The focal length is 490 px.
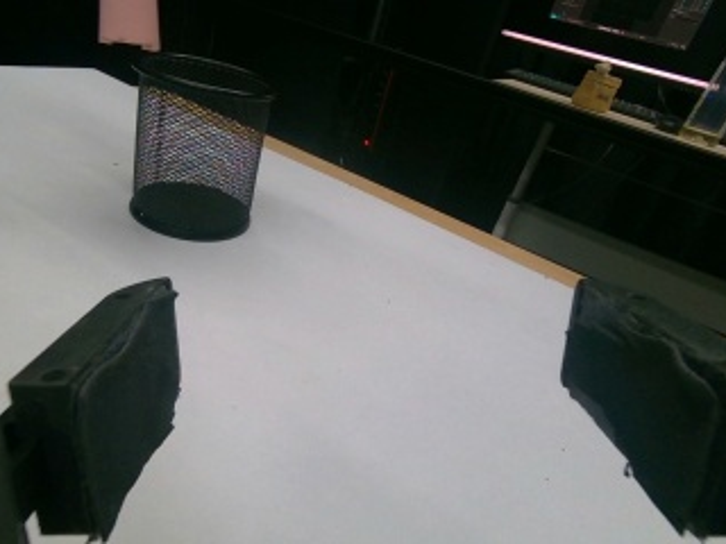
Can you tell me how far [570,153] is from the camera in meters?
1.60

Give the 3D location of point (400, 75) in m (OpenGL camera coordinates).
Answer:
(0.129, 0.698, -1.764)

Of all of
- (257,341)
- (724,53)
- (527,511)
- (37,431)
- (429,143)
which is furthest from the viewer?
(429,143)

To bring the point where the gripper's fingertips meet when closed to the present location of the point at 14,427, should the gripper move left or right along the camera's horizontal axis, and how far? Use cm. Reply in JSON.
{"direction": "left", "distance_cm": 4.5}

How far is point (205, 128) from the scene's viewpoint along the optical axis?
0.28m

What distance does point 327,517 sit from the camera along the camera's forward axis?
174mm

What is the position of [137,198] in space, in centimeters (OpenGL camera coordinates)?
(-14.7, 4.8, -31.1)

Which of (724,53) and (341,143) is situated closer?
(724,53)

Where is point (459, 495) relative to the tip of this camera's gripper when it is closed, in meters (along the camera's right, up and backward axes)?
(0.038, -0.083, -0.088)

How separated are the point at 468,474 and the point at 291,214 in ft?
0.82

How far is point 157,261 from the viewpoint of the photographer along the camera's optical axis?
28.1cm

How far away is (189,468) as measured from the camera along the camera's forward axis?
0.17 meters

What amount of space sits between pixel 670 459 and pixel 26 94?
57.8 centimetres

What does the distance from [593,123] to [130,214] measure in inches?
39.20

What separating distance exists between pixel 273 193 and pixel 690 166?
0.92 meters

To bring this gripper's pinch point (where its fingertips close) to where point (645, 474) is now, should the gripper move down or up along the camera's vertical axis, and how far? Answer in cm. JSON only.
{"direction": "down", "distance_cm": 2.5}

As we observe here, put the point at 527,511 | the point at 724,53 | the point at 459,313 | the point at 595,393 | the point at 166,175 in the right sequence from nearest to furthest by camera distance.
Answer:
the point at 595,393 → the point at 527,511 → the point at 166,175 → the point at 459,313 → the point at 724,53

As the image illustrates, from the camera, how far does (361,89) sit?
1751mm

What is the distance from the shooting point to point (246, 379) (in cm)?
22.1

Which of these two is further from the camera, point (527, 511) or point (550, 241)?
point (550, 241)

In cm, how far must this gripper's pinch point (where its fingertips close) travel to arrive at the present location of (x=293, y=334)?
15.4

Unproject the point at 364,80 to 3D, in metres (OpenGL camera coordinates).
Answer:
(0.001, 0.676, -1.742)

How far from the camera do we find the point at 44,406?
0.06 m

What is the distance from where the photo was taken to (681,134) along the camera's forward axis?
3.836ft

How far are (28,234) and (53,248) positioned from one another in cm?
2.0

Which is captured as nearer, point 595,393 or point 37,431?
point 37,431

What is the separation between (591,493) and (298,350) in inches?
5.78
